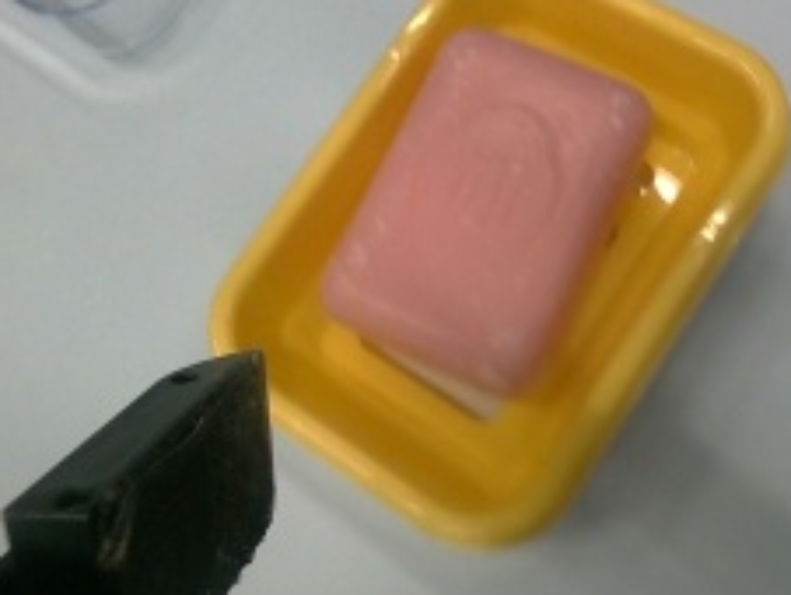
If I drew a straight line from the yellow soap dish near (x=481, y=477) to the pink soap bar near (x=481, y=222), how long would it be in centimeters? Return JSON.
=> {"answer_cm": 5.9}
would the pink soap bar be more than 3.9 cm across
Return JSON.
=> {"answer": true}
Give the true size of the pink soap bar along its longest axis. I need it in centimeters. Return JSON.
=> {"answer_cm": 7.5}
the depth at the yellow soap dish in centimeters? Return JSON.
=> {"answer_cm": 17.9}
